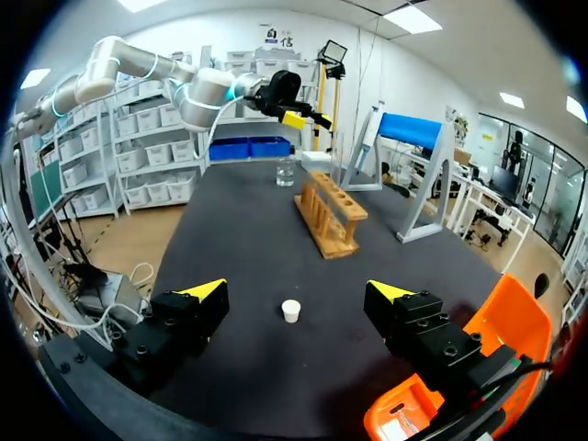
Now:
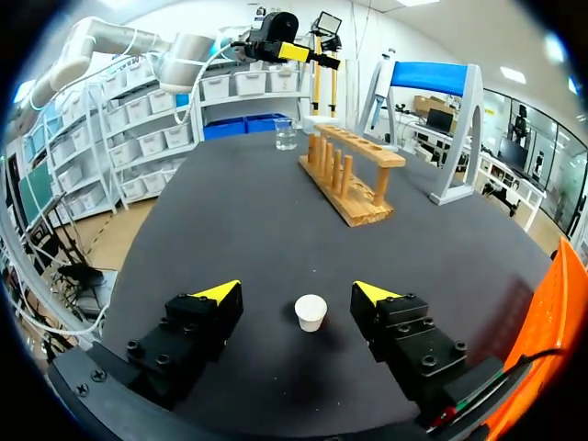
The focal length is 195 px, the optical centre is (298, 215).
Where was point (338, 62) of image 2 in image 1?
[330, 121]
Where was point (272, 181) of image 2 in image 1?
[271, 217]
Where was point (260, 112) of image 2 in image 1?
[263, 134]
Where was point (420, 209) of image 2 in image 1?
[384, 246]
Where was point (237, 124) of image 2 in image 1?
[241, 145]
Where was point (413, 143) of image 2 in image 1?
[410, 170]
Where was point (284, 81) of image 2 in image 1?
hidden
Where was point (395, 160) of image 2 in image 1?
[359, 215]
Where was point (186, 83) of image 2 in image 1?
[203, 125]
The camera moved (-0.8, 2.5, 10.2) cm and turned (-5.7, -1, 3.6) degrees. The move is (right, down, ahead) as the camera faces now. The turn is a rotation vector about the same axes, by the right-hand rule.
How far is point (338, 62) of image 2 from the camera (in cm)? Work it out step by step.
Same point in image 1: (330, 121)
Lens distortion: too large to triangulate
Depth by eye: about 25.6 cm
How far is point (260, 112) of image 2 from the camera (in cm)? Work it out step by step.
Same point in image 1: (263, 134)
Lens distortion: too large to triangulate
Depth by eye: about 214.2 cm
